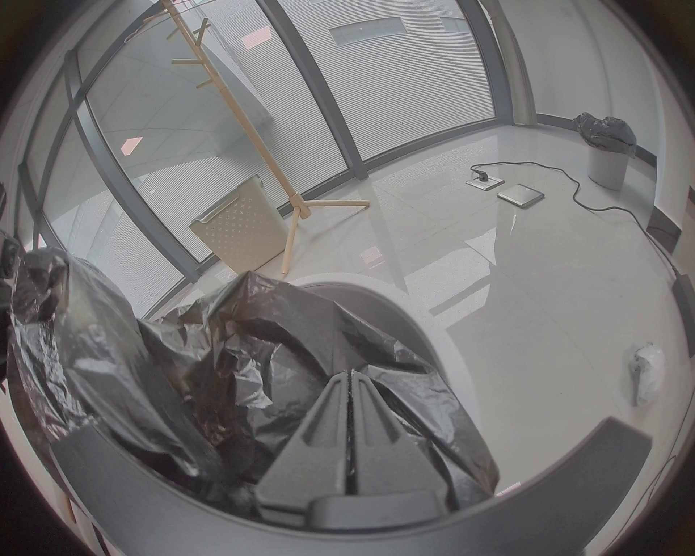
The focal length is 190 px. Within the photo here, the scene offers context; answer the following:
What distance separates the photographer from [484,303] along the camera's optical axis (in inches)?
12.37

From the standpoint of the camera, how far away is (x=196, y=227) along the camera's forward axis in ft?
2.087

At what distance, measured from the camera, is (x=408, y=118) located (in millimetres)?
1016

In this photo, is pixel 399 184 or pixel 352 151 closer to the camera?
pixel 399 184

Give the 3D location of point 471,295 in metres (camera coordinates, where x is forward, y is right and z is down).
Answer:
(0.341, 0.254, 0.035)

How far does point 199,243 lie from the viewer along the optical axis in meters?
1.227

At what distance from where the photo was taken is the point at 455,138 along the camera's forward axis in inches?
42.78

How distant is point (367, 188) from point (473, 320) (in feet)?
2.894

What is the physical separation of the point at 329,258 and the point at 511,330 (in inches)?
21.41

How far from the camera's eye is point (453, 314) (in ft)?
1.091

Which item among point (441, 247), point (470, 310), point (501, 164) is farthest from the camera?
point (501, 164)

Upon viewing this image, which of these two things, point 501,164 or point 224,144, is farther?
point 224,144

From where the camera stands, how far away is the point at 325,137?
1034 millimetres

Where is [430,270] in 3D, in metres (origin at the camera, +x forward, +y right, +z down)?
(0.429, 0.202, -0.019)

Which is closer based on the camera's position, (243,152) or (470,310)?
(470,310)

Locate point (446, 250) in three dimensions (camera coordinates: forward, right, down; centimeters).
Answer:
(44.8, 25.6, -7.1)

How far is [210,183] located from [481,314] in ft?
5.046

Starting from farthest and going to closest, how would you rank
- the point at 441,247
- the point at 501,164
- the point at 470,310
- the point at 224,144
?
the point at 224,144
the point at 501,164
the point at 441,247
the point at 470,310

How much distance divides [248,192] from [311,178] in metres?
0.638

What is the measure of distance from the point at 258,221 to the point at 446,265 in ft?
2.369

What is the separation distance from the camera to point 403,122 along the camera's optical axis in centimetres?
102.9

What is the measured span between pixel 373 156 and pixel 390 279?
107.4 centimetres

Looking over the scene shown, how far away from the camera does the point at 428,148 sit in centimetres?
108.9
